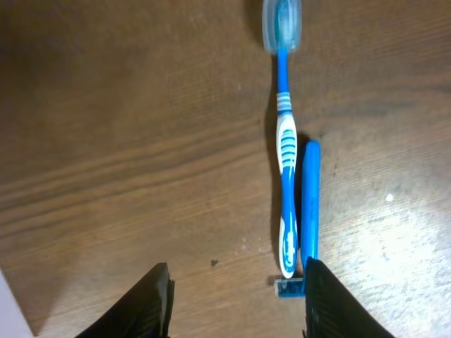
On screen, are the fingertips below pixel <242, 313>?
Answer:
No.
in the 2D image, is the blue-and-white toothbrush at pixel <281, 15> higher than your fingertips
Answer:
Yes.
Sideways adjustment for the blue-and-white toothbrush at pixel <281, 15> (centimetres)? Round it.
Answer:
The lateral move that lines the hand up with the blue-and-white toothbrush at pixel <281, 15> is 3 cm to the right.
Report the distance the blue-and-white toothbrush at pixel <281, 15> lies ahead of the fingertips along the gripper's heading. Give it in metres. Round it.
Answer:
The approach-axis offset between the TCP and the blue-and-white toothbrush at pixel <281, 15> is 0.14 m.
